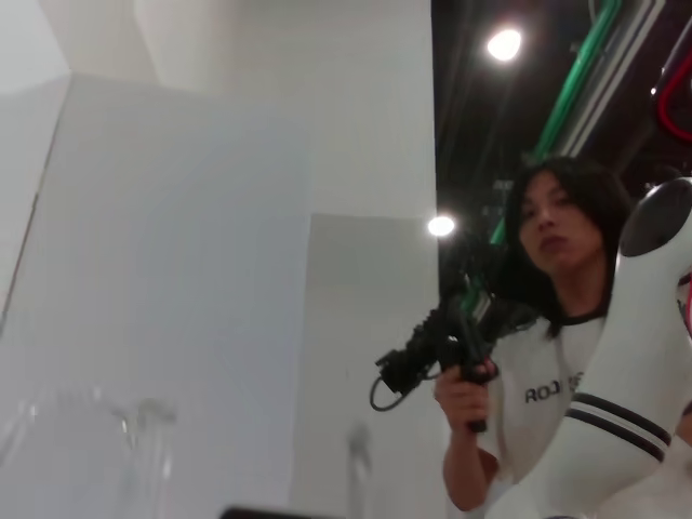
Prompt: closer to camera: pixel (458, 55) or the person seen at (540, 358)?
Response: the person seen at (540, 358)

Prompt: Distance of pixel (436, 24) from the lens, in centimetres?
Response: 347.5 centimetres

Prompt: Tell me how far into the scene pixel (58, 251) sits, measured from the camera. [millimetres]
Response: 882 millimetres

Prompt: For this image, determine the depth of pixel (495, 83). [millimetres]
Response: 3703 millimetres

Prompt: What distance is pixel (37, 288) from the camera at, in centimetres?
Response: 85.6 centimetres

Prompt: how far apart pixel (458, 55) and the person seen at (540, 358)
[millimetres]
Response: 2810 millimetres

